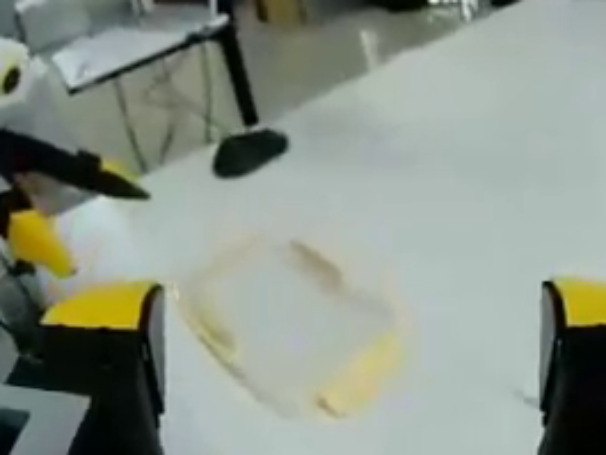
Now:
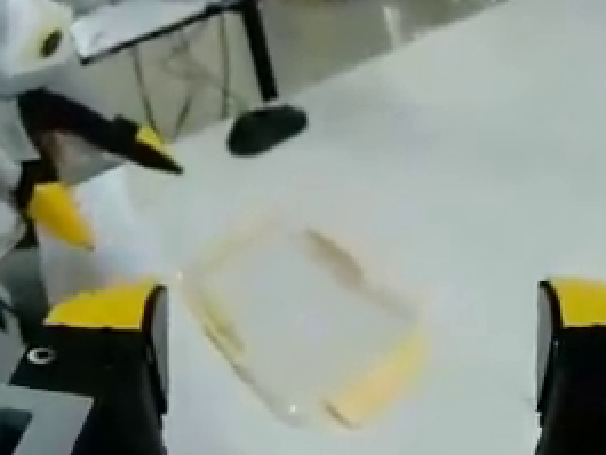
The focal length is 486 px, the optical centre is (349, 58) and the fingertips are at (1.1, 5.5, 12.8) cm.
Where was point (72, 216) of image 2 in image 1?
[52, 243]
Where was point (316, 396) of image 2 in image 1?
[306, 391]
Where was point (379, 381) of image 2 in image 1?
[361, 375]
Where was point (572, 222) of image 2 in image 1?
[547, 227]
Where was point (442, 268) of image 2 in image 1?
[421, 272]
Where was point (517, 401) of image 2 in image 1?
[517, 399]
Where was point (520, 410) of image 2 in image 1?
[518, 407]
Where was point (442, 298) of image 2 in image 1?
[424, 300]
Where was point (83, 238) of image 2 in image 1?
[65, 264]
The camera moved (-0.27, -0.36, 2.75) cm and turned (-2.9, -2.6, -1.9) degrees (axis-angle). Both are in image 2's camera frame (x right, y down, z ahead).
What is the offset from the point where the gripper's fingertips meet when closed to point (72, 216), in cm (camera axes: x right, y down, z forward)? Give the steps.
Same point in image 1: (52, 243)
Lens distortion: too large to triangulate
Estimated depth ~ 25.5 cm
Right of the camera ~ -17.2 cm
Down from the camera ~ 9.8 cm
Offset = (right, down, depth) - fingertips = (-17.2, 9.8, 25.5) - (1.1, 5.5, 12.8) = (-18.3, 4.3, 12.7) cm
Between the fingers? no
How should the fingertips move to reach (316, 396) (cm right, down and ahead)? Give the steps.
Same point in image 1: (306, 391)
Lens distortion: large, but it mostly cancels out here
With the camera's turn undone = (306, 391) rotated by (2.9, 2.6, 1.9) degrees = (319, 354)
Disparity in y = 354 - 396 = -42 px
Pixels from centre = 354 - 58 = 296 px
Depth = (focal length * move down - pixels from centre * move ahead) / disparity = (486 * (-0.36) - 296 * 2.75) / (-42) = (-174.96 - 814) / (-42) = -988.96 / (-42) = 23.5 cm
Right of the camera ~ -1.9 cm
Down from the camera ~ 19.9 cm
Offset = (right, down, depth) - fingertips = (-1.9, 19.9, 23.5) - (1.1, 5.5, 12.8) = (-3.0, 14.4, 10.7) cm
Between the fingers? no
